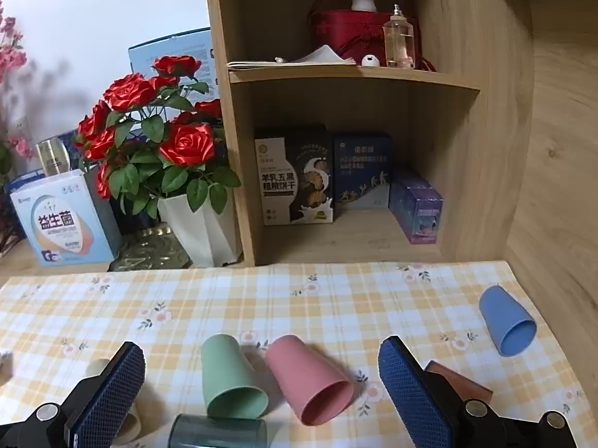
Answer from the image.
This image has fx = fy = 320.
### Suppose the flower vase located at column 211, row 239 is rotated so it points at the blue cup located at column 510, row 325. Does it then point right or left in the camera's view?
right

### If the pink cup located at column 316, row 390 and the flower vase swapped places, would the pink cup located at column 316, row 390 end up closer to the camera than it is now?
no

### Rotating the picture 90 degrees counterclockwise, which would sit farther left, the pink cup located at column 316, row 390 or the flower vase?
the flower vase

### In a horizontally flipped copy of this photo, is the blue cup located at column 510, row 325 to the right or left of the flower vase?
left

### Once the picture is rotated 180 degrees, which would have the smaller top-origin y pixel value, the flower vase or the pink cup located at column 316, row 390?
the pink cup

